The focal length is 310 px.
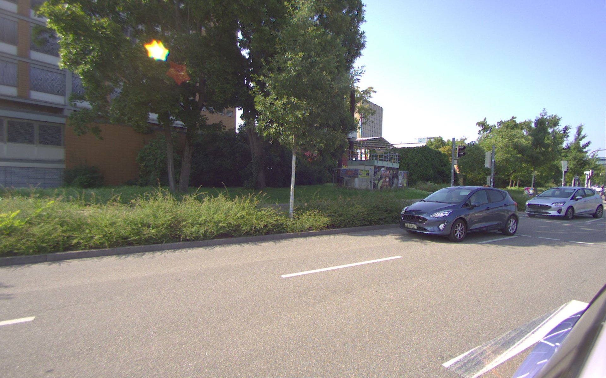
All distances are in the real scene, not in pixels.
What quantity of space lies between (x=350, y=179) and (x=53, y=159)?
21249 mm

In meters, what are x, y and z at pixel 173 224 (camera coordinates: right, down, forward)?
(-2.99, 0.90, 7.45)

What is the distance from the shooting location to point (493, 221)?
8825mm

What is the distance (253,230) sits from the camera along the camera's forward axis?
8197 millimetres

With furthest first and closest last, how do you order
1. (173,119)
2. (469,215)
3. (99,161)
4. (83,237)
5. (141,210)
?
(99,161) > (173,119) > (469,215) > (141,210) > (83,237)

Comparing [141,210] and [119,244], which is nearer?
[119,244]

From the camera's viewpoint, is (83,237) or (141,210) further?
(141,210)

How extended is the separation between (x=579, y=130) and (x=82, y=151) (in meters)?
40.2

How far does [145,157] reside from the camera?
23685mm

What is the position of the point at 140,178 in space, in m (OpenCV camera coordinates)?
(-12.15, -0.52, 23.99)

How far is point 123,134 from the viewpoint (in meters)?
23.5

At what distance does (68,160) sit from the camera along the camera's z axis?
69.0 ft

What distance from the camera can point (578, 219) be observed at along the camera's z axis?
13500mm

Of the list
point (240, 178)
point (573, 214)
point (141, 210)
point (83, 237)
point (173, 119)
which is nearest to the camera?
point (83, 237)

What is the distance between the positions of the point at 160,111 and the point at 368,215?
394 inches

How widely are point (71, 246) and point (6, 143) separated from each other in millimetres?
18340

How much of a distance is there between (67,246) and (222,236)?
3243mm

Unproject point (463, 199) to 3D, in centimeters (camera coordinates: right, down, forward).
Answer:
(462, 37, 879)

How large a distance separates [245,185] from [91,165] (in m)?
11.0

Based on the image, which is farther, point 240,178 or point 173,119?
point 240,178

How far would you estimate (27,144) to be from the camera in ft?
64.3

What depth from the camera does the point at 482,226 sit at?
28.9 feet

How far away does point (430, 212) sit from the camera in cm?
835
